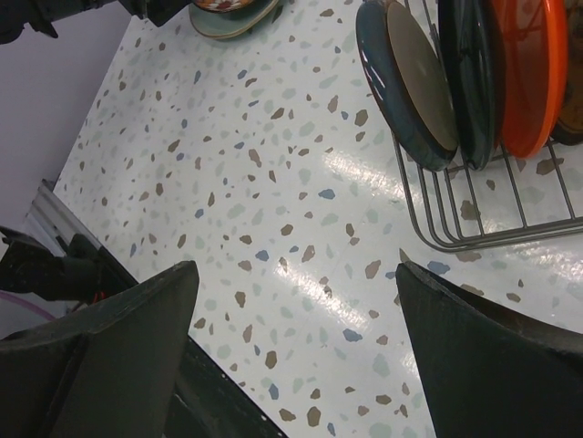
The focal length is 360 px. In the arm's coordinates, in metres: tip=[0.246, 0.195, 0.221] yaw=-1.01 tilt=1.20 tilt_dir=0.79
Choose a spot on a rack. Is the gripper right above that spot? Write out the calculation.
Rack: pixel (450, 225)
Going straight down, the gripper lands at: (413, 296)
Error right in the picture ≈ 0.038 m
Error up in the picture ≈ 0.060 m
Picture right, in the arm's axes = (cos(yaw), sin(yaw)) = (cos(-1.01), sin(-1.01)) = (0.532, -0.847)
Picture up, in the arm's axes = (-sin(yaw), cos(yaw)) = (0.847, 0.532)
Move = error right · picture right + error up · picture up = 0.038 · (0.532, -0.847) + 0.060 · (0.847, 0.532) = (0.071, 0.000) m
New position = tip + move = (0.246, 0.195) + (0.071, 0.000) = (0.317, 0.195) m
Length of the move = √(0.071² + 0.000²) = 0.071 m
Lined up (within 0.02 m)? 0.071 ≥ 0.02, so no
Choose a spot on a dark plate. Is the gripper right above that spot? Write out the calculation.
Dark plate: pixel (405, 78)
Going straight down, the gripper lands at: (413, 296)
Error right in the picture ≈ 0.037 m (as if seen from straight overhead; perspective puts the point's pixel left of the landing spot)
Error up in the picture ≈ 0.128 m
Picture right, in the arm's axes = (cos(yaw), sin(yaw)) = (cos(-1.01), sin(-1.01)) = (0.532, -0.847)
Picture up, in the arm's axes = (-sin(yaw), cos(yaw)) = (0.847, 0.532)
Move = error right · picture right + error up · picture up = 0.037 · (0.532, -0.847) + 0.128 · (0.847, 0.532) = (0.128, 0.037) m
New position = tip + move = (0.246, 0.195) + (0.128, 0.037) = (0.374, 0.232) m
Length of the move = √(0.128² + 0.037²) = 0.133 m
Lined up (within 0.02 m)? 0.133 ≥ 0.02, so no
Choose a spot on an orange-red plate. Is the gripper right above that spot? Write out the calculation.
Orange-red plate: pixel (533, 25)
Going straight down, the gripper lands at: (413, 296)
Error right in the picture ≈ 0.124 m
Error up in the picture ≈ 0.220 m
Picture right, in the arm's axes = (cos(yaw), sin(yaw)) = (cos(-1.01), sin(-1.01)) = (0.532, -0.847)
Picture up, in the arm's axes = (-sin(yaw), cos(yaw)) = (0.847, 0.532)
Move = error right · picture right + error up · picture up = 0.124 · (0.532, -0.847) + 0.220 · (0.847, 0.532) = (0.252, 0.012) m
New position = tip + move = (0.246, 0.195) + (0.252, 0.012) = (0.498, 0.207) m
Length of the move = √(0.252² + 0.012²) = 0.252 m
Lined up (within 0.02 m)? 0.252 ≥ 0.02, so no
